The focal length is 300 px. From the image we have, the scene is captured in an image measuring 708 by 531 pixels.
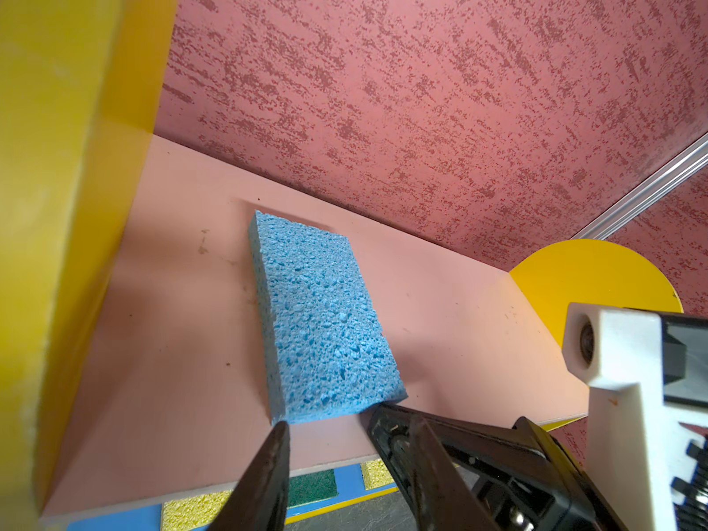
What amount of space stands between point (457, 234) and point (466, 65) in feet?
0.962

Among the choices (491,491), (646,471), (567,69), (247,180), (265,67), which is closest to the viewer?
(646,471)

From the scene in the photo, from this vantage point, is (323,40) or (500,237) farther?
(500,237)

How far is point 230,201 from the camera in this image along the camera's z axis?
208 millimetres

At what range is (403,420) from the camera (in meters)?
0.147

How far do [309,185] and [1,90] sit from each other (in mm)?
398

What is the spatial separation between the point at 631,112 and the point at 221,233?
628mm

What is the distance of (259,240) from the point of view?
0.590ft

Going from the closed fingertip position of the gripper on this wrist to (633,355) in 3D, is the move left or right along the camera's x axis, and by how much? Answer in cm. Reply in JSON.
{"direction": "right", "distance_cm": 10.8}

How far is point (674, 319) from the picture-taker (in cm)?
11.2

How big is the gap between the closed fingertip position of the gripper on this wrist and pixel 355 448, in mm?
66

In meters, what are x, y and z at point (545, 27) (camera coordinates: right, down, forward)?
(0.221, -0.257, 0.346)

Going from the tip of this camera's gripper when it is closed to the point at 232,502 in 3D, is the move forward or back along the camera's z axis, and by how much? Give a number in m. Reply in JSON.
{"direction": "back", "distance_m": 0.030}

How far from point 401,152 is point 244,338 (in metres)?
0.349

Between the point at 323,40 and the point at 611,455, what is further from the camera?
the point at 323,40

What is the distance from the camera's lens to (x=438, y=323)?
0.268 metres

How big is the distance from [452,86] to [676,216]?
58.1cm

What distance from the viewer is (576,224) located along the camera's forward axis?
674mm

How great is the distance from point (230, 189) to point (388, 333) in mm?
151

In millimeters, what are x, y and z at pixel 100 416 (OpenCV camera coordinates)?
(-88, 49, 102)

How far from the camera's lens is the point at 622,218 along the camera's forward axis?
658 millimetres

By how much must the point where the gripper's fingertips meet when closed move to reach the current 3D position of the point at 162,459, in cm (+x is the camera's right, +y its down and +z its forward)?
(-6.6, 1.4, 1.1)

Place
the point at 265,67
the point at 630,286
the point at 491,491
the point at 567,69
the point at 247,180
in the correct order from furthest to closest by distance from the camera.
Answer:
1. the point at 567,69
2. the point at 630,286
3. the point at 265,67
4. the point at 247,180
5. the point at 491,491

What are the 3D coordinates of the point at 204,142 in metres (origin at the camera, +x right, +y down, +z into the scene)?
(-0.178, -0.136, 0.352)

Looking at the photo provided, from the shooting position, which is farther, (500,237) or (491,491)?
(500,237)

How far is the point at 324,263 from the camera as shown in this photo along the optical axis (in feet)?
0.647

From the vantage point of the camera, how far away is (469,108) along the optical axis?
0.396 metres
